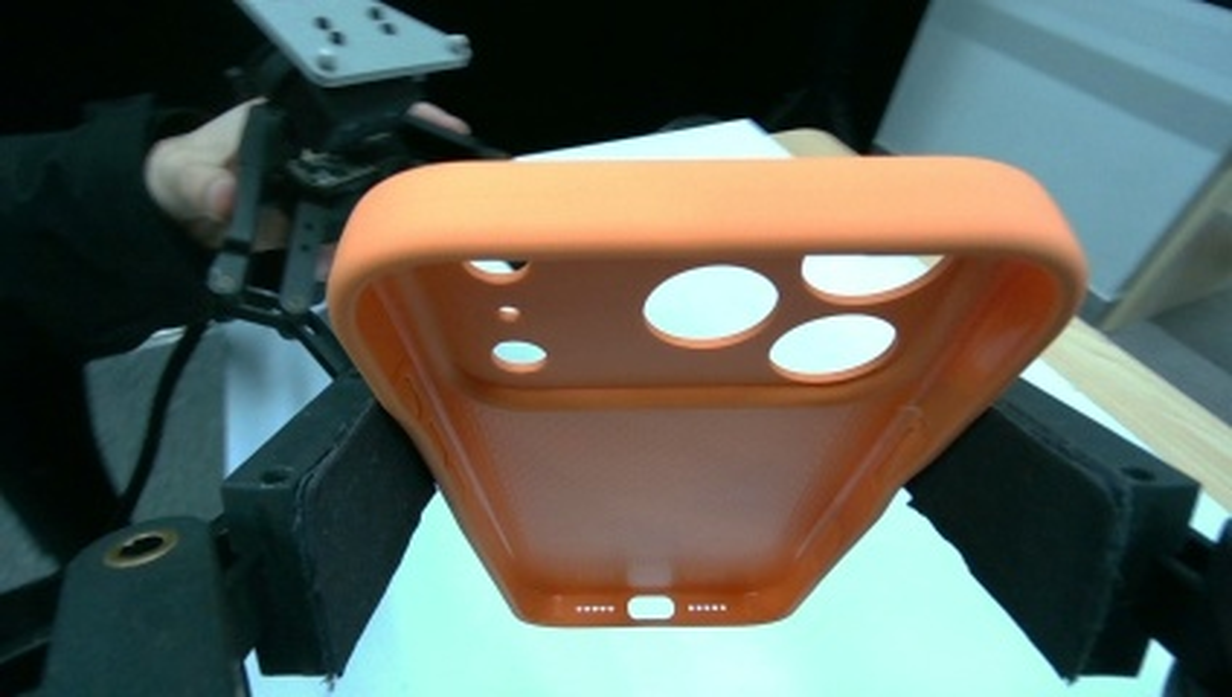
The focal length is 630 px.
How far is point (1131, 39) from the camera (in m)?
1.149
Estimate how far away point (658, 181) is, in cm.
5.6
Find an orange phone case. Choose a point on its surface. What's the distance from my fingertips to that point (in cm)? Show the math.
Where the fingertips would meet: pixel (665, 384), depth ~ 11.2 cm
Orange phone case: pixel (669, 471), depth ~ 9.9 cm
Ahead = object depth - fingertip depth = 9.9 - 11.2 = -1.3 cm
Right of the fingertips ~ 0.0 cm
Down from the fingertips ~ 1.3 cm
Straight-line distance = sqrt(ahead**2 + right**2 + down**2) = sqrt((-1.3)**2 + 0.0**2 + 1.3**2) = 1.8 cm
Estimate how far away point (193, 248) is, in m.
0.297
